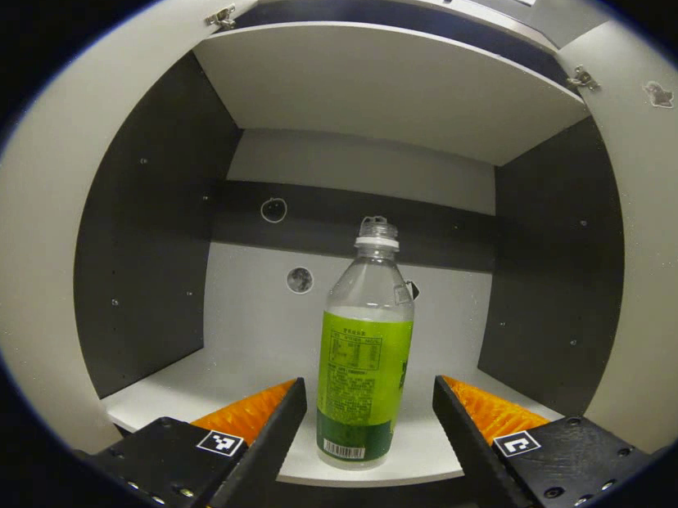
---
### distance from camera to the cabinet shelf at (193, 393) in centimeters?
Close to 21.8 cm.

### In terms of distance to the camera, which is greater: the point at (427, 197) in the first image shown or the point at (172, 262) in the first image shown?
The farther one is the point at (427, 197) in the first image shown.

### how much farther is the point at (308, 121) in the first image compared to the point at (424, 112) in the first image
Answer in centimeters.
6.5 cm farther.

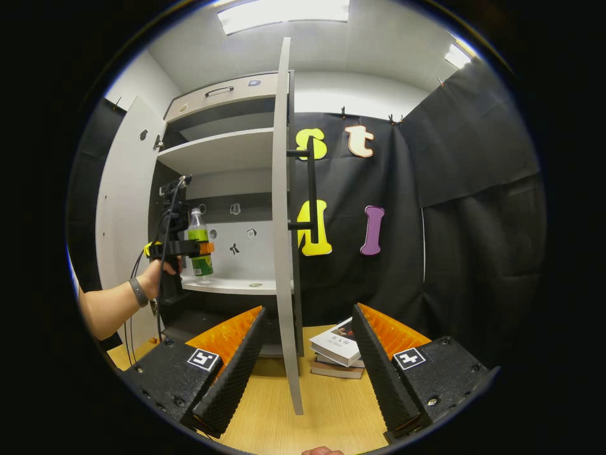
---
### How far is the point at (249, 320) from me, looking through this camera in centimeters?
Somewhere near 12.1 cm.

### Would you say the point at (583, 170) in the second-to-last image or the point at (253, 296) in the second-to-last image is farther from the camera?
The point at (253, 296) in the second-to-last image lies farther out.

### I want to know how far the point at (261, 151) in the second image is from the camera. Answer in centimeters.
That's 57.9 cm.

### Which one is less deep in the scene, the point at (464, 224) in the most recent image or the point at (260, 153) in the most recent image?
The point at (260, 153) in the most recent image is closer to the camera.

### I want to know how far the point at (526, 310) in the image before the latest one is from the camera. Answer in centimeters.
Its depth is about 28.0 cm.

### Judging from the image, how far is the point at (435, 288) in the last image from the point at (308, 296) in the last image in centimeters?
Straight line: 76.6 cm.

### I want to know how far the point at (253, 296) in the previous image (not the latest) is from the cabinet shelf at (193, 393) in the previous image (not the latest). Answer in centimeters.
18.6 cm or so.

